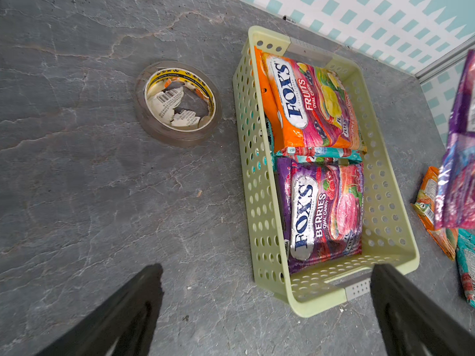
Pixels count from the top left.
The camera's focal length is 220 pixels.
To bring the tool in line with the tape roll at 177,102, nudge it left.
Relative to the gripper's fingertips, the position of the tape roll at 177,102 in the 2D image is higher.
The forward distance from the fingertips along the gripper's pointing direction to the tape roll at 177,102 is 19.2 centimeters.
